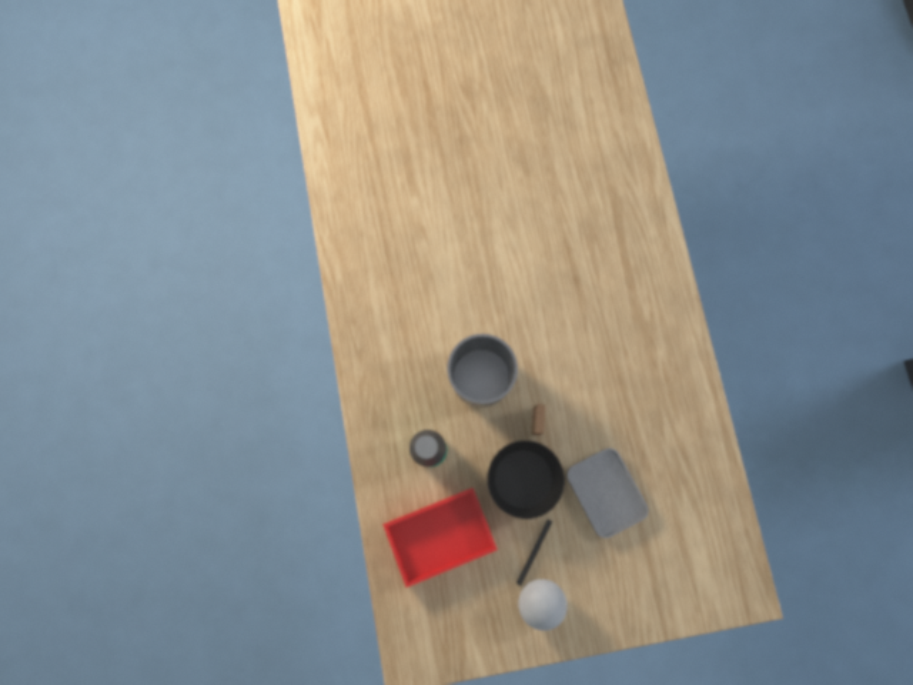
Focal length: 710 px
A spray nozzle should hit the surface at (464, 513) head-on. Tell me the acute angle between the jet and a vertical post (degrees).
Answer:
0 deg.
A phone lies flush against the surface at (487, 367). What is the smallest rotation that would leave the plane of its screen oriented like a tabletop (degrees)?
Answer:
0 deg.
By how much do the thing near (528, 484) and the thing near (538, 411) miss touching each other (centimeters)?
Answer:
1.1 cm.
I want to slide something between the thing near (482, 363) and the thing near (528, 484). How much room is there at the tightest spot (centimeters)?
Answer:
6.0 cm.
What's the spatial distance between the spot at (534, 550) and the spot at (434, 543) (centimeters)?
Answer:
14.4 cm.
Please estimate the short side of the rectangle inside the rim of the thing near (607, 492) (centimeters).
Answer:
7.7 cm.
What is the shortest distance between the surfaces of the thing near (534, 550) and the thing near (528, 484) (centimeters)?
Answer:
2.0 cm.
